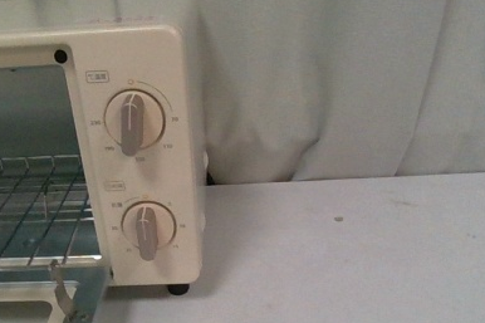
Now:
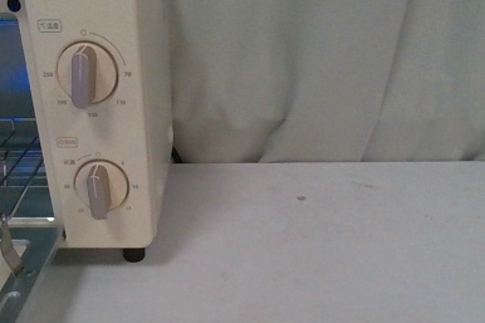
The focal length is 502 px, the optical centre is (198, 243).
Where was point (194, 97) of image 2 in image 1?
[226, 121]
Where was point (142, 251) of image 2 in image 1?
[187, 286]
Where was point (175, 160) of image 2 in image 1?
[208, 182]
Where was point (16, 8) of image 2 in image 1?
[63, 59]
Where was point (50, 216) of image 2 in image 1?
[97, 254]
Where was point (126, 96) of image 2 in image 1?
[173, 140]
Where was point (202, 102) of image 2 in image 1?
[235, 125]
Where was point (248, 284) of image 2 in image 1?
[295, 315]
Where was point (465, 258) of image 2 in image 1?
out of view
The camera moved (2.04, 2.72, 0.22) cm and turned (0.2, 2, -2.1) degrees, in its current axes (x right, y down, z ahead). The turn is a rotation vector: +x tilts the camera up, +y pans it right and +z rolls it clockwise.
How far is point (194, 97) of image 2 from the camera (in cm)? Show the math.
Same point in image 1: (226, 121)
Lens distortion: small
Corrected for the turn = (226, 121) rotated by (-0.2, -2, 2.1) degrees = (213, 124)
Shift in y = 124 − 97 = 27 px
Pixels from centre = 124 − 243 = -119 px
Depth = (focal length × move down − pixels from centre × move ahead) ÷ shift = (502 × 2.72 − (-119) × 0.22) ÷ 27 = (1365.44 − (-26.18)) ÷ 27 = 1391.62 ÷ 27 = 51.5 cm
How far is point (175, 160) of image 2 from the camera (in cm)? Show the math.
Same point in image 1: (208, 182)
Lens distortion: small
Corrected for the turn = (208, 182) rotated by (-0.2, -2, 2.1) degrees = (193, 184)
Shift in y = 184 − 160 = 24 px
Pixels from centre = 184 − 243 = -59 px
Depth = (focal length × move down − pixels from centre × move ahead) ÷ shift = (502 × 2.72 − (-59) × 0.22) ÷ 24 = (1365.44 − (-12.98)) ÷ 24 = 1378.42 ÷ 24 = 57.4 cm
